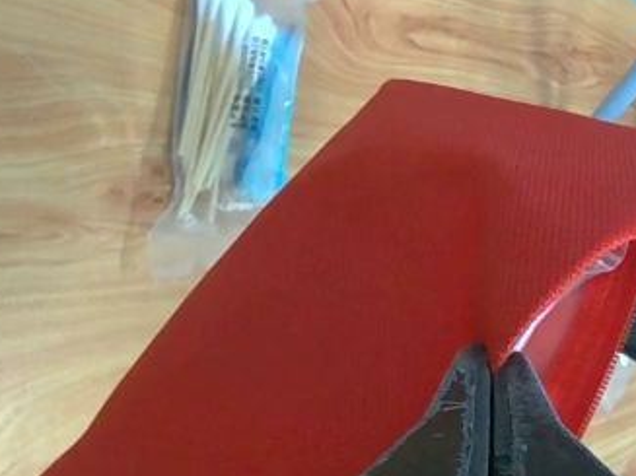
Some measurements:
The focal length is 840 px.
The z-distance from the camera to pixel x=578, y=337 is 19.1 cm.
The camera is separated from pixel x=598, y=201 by 15.0 cm.
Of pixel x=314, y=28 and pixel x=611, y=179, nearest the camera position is pixel x=611, y=179.
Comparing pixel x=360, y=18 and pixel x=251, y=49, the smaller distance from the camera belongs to pixel x=251, y=49.
